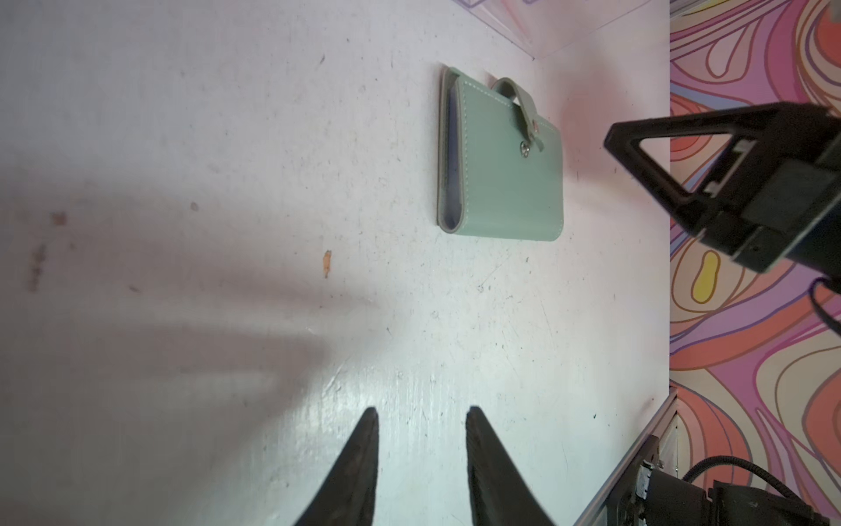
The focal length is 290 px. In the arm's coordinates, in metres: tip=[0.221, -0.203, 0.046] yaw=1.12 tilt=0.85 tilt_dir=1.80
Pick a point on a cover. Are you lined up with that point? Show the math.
Cover: at (500, 174)
Spot straight below the gripper: (360, 392)
Offset right in the image ≈ 0.072 m
Offset up in the image ≈ 0.095 m
Image right, in the arm's axes = (cos(yaw), sin(yaw)) = (cos(1.12), sin(1.12)) = (0.436, 0.900)
Image up, in the arm's axes = (-sin(yaw), cos(yaw)) = (-0.900, 0.436)
Move = offset right × image right + offset up × image up = 0.072 × (0.436, 0.900) + 0.095 × (-0.900, 0.436) = (-0.054, 0.106) m
Target = tip + move = (0.221, -0.203) + (-0.054, 0.106) = (0.167, -0.097) m
Length of the move = √((-0.054)² + 0.106²) = 0.119 m
Lined up (within 0.02 m)? 0.119 ≥ 0.02, so no
